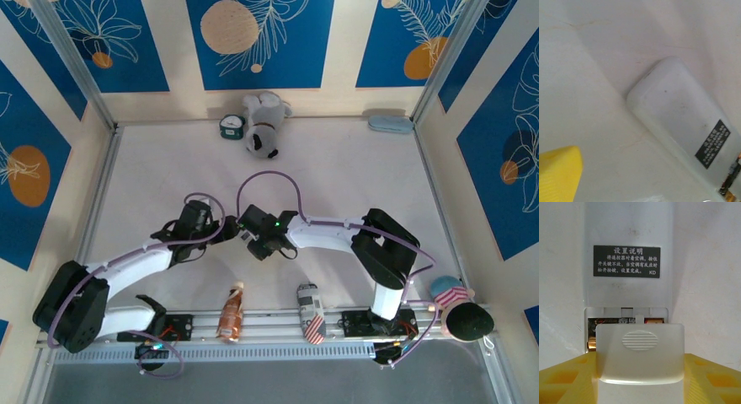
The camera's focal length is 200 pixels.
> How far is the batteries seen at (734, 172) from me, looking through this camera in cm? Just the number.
16.2
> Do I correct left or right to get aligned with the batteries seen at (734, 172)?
right
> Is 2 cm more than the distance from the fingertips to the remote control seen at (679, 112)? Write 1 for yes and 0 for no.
0
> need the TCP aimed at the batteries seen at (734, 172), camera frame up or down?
down
